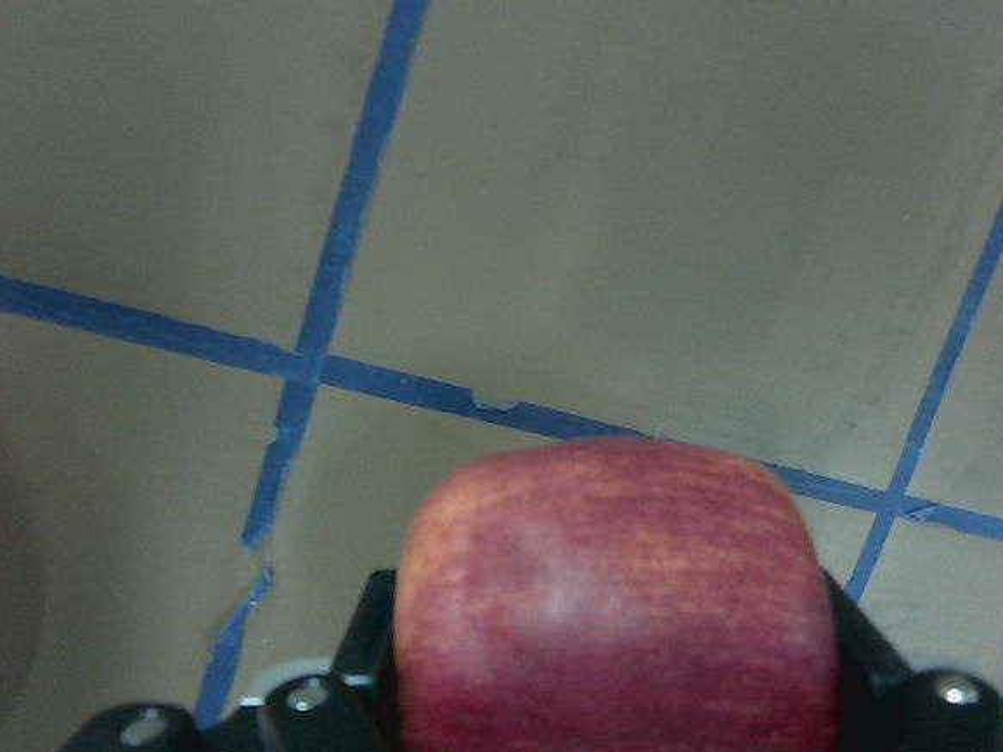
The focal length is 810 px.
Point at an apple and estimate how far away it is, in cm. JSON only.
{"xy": [615, 640], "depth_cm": 11.1}
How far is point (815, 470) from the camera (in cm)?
32.3
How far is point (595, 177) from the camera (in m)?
0.264
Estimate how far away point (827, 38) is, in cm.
27.6
